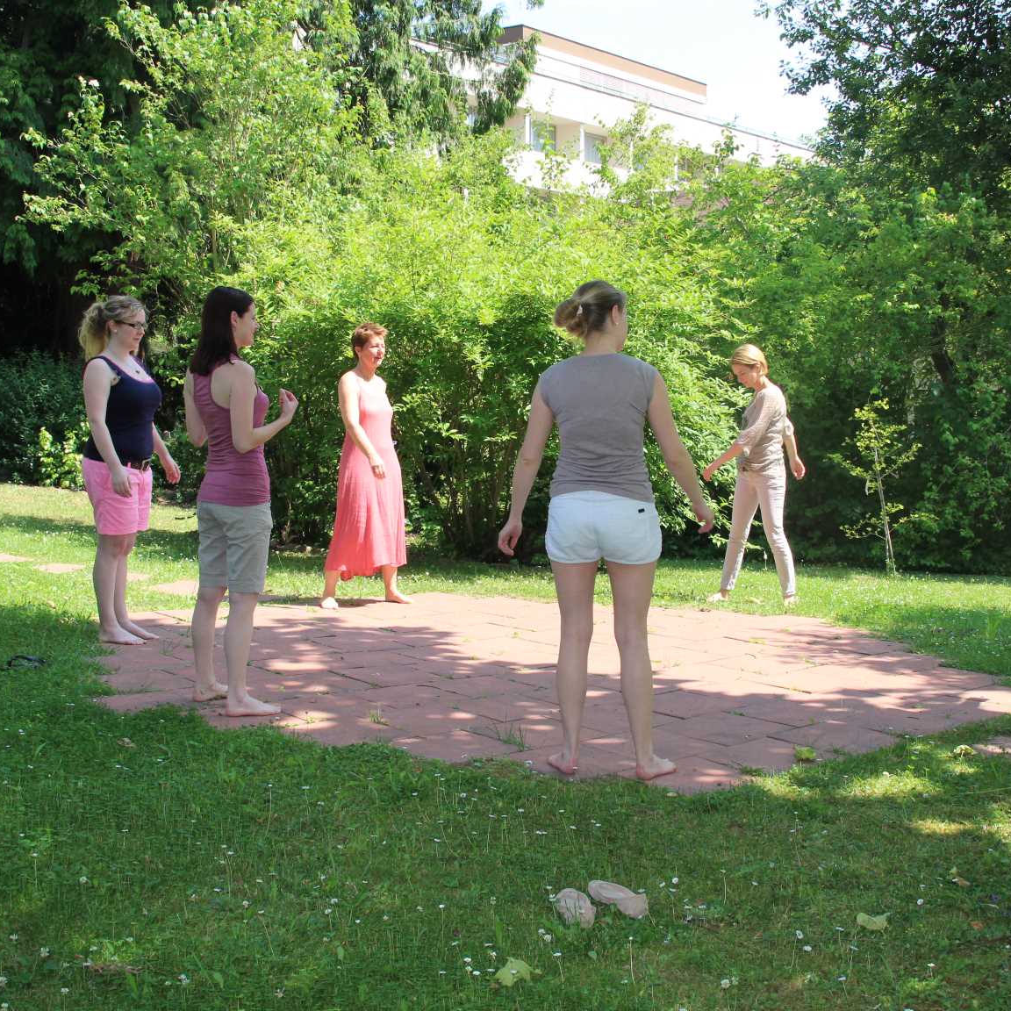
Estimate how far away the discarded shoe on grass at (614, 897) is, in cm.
341.0
